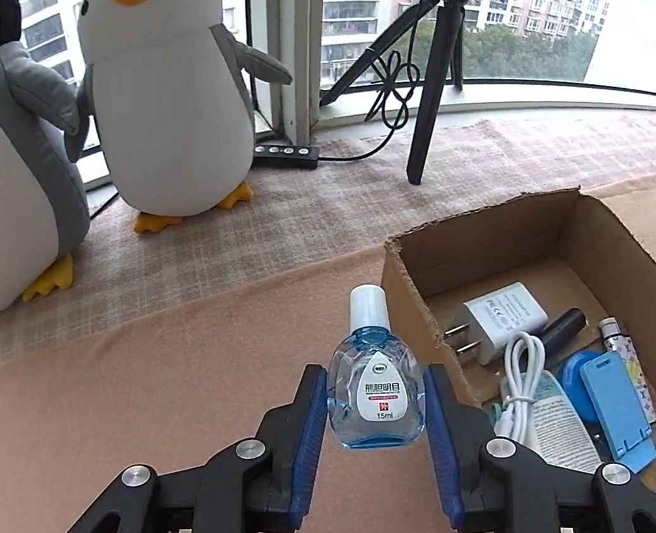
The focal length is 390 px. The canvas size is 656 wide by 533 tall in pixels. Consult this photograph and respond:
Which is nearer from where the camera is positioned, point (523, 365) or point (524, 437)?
point (524, 437)

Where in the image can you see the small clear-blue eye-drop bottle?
[376,393]

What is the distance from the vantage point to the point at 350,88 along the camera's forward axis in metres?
0.379

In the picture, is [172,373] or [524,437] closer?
[524,437]

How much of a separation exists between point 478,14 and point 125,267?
1.483 ft

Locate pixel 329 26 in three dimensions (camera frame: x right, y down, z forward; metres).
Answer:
(-0.005, -0.236, 0.330)

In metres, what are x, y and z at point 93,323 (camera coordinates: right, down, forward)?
(-0.162, 0.037, 0.228)

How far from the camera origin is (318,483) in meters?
0.167

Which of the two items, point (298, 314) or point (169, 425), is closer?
point (169, 425)

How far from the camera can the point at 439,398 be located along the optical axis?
0.315 ft

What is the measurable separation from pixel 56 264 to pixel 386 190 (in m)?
0.274

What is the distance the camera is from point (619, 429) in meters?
0.152

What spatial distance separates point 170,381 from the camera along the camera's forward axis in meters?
0.202

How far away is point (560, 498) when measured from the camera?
2.25 inches

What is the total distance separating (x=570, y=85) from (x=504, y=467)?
2.034 ft

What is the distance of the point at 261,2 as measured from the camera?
10.26 inches

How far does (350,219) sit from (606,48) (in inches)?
21.89

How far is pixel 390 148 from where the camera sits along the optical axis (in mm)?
350
